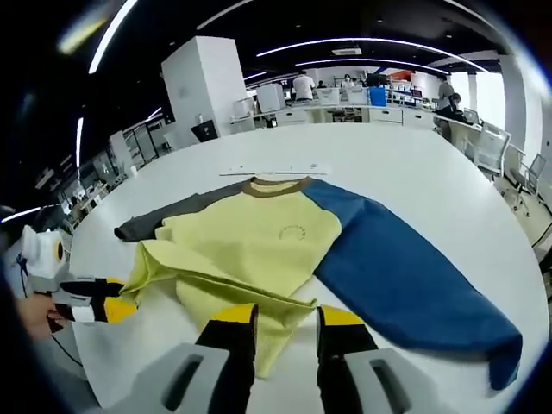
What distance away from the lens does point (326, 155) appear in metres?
0.43

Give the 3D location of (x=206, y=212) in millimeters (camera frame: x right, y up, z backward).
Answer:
(-144, 17, -318)

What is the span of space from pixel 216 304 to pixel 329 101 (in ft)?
7.63

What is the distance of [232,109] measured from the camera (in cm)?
251.2

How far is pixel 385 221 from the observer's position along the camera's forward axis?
0.705ft

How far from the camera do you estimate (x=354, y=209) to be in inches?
9.37

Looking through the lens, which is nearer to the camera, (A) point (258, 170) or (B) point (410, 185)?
(B) point (410, 185)

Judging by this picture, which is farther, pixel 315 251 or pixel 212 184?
pixel 212 184

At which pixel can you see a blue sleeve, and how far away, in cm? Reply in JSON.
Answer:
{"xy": [405, 276], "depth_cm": 14.9}

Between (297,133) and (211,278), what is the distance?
2.340 feet

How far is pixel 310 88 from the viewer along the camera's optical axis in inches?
139.89

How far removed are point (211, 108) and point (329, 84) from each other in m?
4.44

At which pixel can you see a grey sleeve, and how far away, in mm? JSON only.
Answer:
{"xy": [159, 216], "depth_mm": 362}

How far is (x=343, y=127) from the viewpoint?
2.262ft

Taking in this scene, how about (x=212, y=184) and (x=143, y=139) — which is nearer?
(x=212, y=184)

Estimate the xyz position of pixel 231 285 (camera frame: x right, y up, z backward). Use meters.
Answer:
(-0.042, -0.051, -0.135)

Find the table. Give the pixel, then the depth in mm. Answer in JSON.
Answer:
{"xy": [414, 181], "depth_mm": 277}

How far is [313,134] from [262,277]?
621 millimetres

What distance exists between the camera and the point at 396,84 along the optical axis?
3.46 metres

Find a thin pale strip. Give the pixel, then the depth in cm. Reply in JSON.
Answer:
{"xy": [276, 170], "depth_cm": 41.0}

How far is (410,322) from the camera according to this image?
11.2 centimetres
